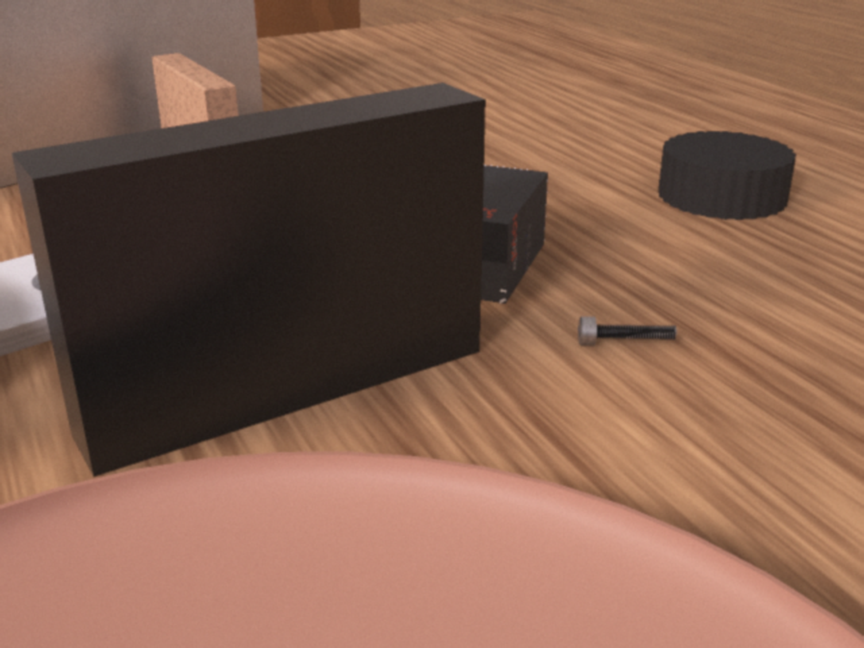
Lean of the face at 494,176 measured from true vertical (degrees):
90
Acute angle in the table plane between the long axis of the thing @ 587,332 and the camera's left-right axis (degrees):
2
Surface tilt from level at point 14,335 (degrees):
89
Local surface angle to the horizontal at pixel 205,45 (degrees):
90
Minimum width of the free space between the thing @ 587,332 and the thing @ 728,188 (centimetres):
11.4
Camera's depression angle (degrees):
28
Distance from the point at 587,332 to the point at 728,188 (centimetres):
13.3
